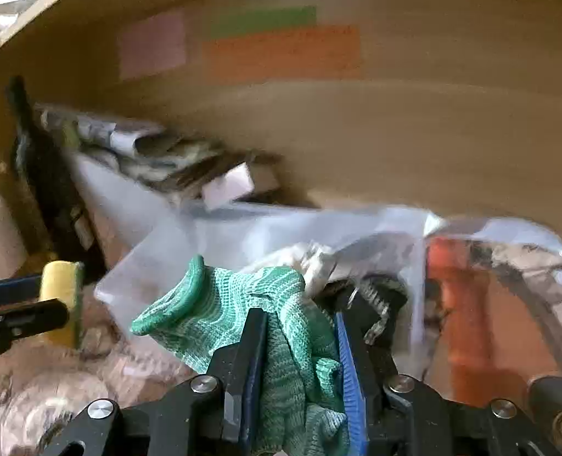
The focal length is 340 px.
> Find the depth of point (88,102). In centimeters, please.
50.8
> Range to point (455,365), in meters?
0.235
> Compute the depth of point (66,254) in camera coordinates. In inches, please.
14.5
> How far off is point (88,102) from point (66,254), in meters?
0.300
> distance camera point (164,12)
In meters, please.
0.386
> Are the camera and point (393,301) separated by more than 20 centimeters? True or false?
true
